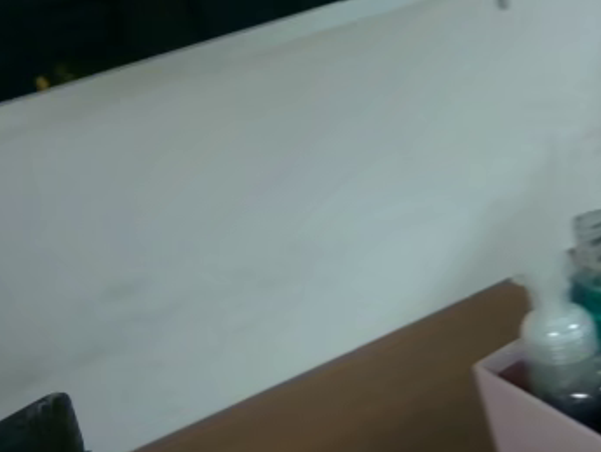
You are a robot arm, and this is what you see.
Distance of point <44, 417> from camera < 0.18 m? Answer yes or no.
yes
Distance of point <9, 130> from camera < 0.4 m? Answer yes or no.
no
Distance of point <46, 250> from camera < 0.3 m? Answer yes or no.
no
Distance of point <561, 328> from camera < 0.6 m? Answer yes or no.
yes
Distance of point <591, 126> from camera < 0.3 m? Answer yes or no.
no
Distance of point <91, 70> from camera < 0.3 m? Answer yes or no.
no
